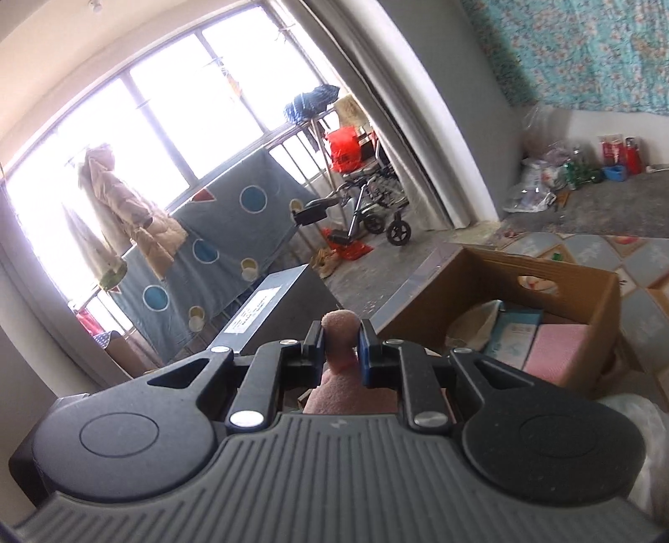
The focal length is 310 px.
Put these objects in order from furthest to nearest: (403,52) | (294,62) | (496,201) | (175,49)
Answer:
(294,62), (175,49), (496,201), (403,52)

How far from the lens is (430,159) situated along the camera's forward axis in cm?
166.1

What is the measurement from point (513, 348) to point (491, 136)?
4.980 feet

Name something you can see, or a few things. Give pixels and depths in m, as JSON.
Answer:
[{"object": "curtain", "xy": [401, 138], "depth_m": 1.679}]

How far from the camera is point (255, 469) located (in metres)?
0.045

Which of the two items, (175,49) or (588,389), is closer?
(588,389)

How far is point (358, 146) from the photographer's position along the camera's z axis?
2.239 metres

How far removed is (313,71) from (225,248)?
1.913 meters

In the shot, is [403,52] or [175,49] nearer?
[403,52]

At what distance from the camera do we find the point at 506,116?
1.589 m

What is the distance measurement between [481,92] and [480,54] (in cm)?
28.2

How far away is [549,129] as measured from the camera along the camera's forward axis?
1.452m

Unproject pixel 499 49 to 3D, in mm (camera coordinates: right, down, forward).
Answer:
(943, -1207, 1375)

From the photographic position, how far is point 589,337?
26.0 centimetres

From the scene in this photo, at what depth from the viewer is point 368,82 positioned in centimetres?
153.9

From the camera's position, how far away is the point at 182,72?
2.220 m

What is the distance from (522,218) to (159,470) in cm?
179.3

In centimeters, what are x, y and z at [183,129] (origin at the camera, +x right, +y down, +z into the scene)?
(-134.4, -107.6, 231.5)
